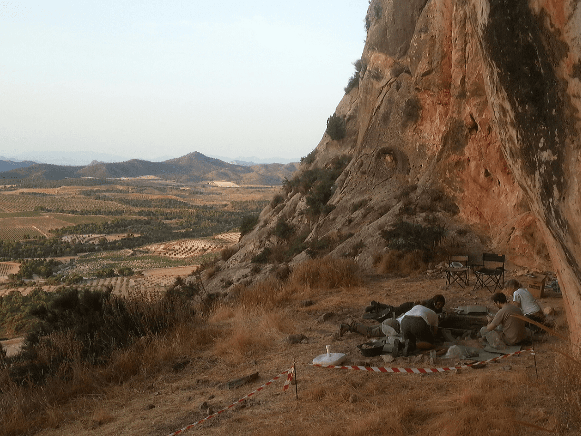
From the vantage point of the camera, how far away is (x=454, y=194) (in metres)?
13.6

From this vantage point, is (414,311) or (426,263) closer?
(414,311)

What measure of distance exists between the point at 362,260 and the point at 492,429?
9182mm

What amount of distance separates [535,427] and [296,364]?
3.23 metres

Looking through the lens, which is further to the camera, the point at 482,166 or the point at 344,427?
the point at 482,166

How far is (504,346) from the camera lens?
592 cm

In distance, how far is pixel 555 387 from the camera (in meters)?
3.76

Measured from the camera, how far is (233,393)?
5303 millimetres

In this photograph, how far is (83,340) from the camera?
6961 millimetres

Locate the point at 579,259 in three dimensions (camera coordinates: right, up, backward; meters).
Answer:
(2.45, -0.35, -3.81)

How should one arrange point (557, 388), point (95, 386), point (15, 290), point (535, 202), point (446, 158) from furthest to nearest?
1. point (15, 290)
2. point (446, 158)
3. point (95, 386)
4. point (535, 202)
5. point (557, 388)

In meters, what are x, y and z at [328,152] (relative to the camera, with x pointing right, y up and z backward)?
(2.19, 3.77, -26.13)

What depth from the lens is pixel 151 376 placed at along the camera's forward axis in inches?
244

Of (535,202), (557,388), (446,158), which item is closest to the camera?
(557,388)

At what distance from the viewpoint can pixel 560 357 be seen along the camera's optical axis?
13.0ft

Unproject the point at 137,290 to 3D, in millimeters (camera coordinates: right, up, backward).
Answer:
(-3147, -1483, -9368)

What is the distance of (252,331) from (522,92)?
5237 millimetres

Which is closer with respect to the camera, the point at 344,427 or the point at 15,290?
the point at 344,427

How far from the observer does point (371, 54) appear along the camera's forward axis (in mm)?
20105

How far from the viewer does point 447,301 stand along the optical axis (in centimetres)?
862

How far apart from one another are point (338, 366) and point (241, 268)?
1325 cm

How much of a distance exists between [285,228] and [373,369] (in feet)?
55.4

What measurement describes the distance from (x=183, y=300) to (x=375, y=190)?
10303 millimetres
